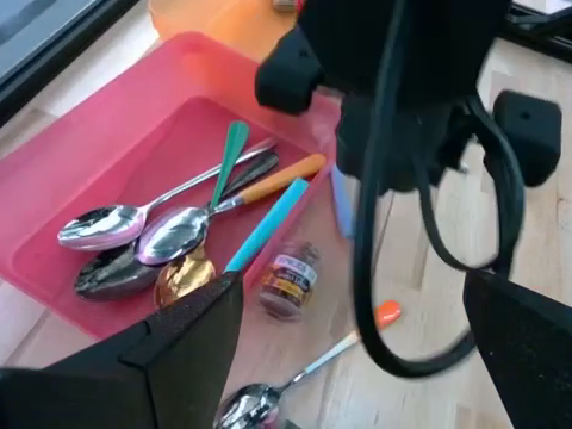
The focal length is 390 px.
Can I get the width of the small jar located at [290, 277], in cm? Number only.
3.5
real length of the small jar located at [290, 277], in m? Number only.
0.061
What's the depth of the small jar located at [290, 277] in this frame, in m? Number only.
0.281
